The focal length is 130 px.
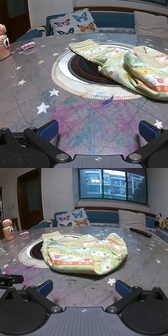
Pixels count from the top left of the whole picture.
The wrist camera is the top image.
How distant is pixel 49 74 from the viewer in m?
0.297

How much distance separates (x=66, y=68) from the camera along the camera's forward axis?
318 mm

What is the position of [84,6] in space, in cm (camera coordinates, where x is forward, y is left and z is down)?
(200.8, 2.7, -144.6)

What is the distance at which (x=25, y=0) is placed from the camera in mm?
1640

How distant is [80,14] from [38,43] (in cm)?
131.6

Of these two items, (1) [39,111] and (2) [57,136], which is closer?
(2) [57,136]

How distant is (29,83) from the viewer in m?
0.275

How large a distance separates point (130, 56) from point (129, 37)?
0.380 metres

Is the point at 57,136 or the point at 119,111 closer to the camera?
the point at 57,136

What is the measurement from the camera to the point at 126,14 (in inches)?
63.73

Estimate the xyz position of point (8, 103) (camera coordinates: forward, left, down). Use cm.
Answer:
(22.3, 16.0, 3.7)

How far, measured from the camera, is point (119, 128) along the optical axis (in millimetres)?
164

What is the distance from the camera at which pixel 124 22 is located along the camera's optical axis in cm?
169.0

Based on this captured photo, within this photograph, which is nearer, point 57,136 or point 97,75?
point 57,136

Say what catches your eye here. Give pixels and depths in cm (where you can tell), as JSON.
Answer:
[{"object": "pink bottle", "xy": [0, 43], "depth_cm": 39.8}, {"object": "dark hotplate ring", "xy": [84, 70]}]

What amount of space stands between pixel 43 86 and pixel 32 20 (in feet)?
7.033

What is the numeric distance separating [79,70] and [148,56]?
0.183 m

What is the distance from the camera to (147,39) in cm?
51.6
